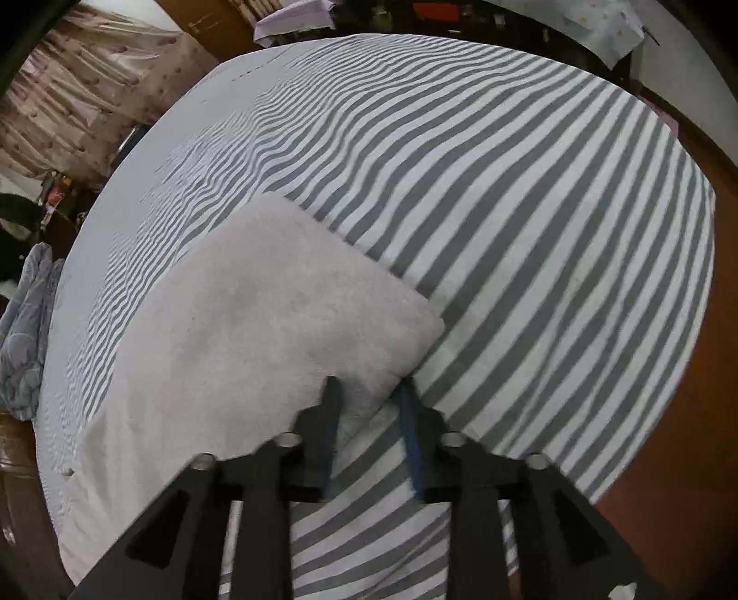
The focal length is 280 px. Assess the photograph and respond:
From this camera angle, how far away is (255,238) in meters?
0.149

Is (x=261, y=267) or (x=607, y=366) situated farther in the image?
(x=261, y=267)

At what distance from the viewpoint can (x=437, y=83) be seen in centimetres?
16.0

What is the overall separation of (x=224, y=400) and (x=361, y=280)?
9.2cm

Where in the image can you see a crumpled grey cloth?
(23, 323)

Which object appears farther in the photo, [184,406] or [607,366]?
[184,406]

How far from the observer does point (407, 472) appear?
99mm

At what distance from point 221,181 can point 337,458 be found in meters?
0.237

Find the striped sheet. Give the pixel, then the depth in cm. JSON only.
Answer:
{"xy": [530, 231], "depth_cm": 10.7}

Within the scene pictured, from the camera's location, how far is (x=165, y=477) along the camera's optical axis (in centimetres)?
12.4

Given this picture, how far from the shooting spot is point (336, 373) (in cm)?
11.6

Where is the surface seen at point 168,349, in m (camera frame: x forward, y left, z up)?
(0.146, 0.126, -0.023)

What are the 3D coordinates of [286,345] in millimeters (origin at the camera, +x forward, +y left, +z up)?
(124, 37, -15)

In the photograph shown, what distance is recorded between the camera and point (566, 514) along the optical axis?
0.048 metres

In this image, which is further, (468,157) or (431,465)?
(468,157)

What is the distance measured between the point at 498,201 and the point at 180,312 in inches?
7.37

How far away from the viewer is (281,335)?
0.415 feet

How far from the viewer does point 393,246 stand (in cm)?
12.8

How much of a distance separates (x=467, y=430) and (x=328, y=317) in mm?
74
